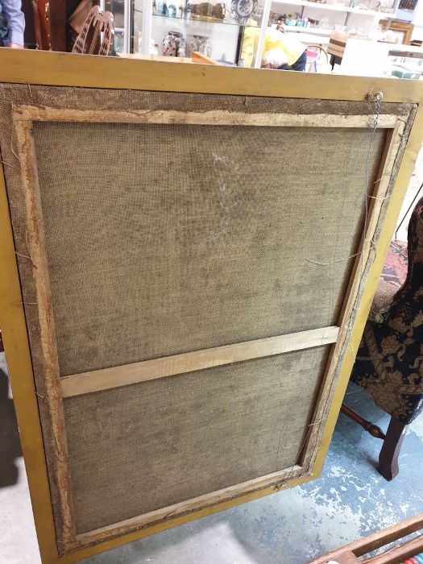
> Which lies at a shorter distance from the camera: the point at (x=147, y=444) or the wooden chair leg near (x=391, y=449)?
the point at (x=147, y=444)
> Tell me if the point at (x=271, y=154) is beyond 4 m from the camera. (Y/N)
N
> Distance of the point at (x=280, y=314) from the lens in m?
1.78 m
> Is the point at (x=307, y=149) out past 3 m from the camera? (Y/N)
N
